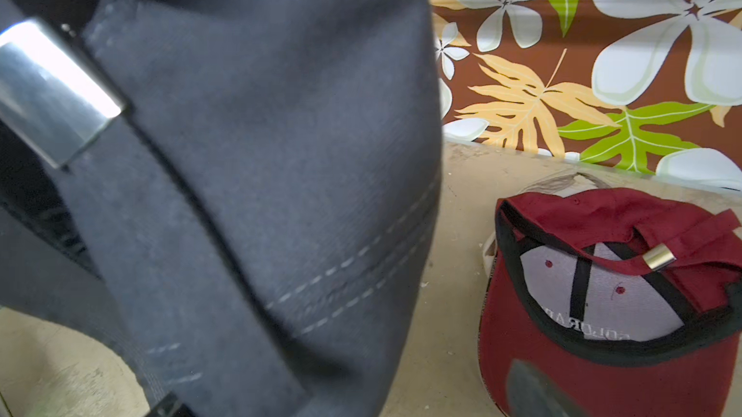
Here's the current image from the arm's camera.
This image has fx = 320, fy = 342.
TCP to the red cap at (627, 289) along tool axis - 20.2 cm.
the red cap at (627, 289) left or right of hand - Right.
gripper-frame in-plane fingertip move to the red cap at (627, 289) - Right: 27.6 cm; down: 14.1 cm.
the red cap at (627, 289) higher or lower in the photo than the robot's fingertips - Higher.
